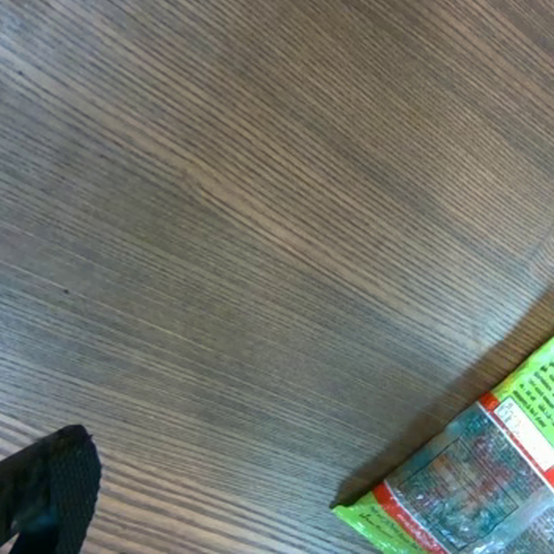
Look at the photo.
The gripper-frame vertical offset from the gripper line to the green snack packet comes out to 15.3 cm down.
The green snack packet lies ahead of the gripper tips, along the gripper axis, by 12.3 cm.
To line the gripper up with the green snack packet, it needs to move 7.7 cm to the right.
